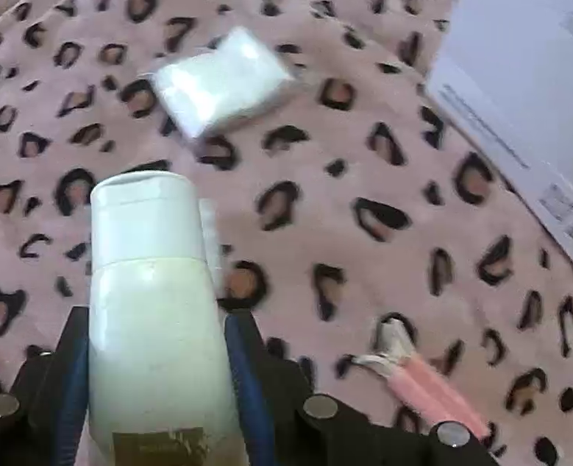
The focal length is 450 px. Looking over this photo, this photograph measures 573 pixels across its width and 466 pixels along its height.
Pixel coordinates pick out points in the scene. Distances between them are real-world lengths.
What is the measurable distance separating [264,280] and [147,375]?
196 millimetres

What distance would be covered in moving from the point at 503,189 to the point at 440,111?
7.7 cm

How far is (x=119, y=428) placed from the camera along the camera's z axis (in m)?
0.091

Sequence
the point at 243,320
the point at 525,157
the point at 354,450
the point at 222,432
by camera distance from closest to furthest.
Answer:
the point at 354,450 < the point at 222,432 < the point at 243,320 < the point at 525,157

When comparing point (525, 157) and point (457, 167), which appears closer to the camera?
point (525, 157)

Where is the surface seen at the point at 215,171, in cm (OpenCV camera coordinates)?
(-5.0, -4.4, 31.7)

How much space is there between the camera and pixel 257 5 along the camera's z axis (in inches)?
14.69

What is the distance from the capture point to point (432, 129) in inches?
12.95

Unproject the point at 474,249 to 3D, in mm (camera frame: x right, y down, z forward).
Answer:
(136, 14, 305)

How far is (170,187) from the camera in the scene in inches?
5.04

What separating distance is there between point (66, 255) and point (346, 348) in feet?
0.668

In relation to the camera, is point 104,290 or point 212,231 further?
point 212,231

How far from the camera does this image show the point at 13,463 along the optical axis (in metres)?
0.060

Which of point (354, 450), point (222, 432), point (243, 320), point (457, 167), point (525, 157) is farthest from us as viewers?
point (457, 167)

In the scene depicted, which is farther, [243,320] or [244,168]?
[244,168]

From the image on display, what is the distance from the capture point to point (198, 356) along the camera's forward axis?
105 mm

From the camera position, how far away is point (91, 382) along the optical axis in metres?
0.095

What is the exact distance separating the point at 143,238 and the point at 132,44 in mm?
303

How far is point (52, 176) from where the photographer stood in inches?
12.36

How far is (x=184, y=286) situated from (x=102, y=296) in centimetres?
2.1

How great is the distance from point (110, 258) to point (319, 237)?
0.671ft

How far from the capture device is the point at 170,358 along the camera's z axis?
102 mm

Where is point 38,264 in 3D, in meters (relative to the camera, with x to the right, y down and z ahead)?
(-0.177, 0.025, 0.292)
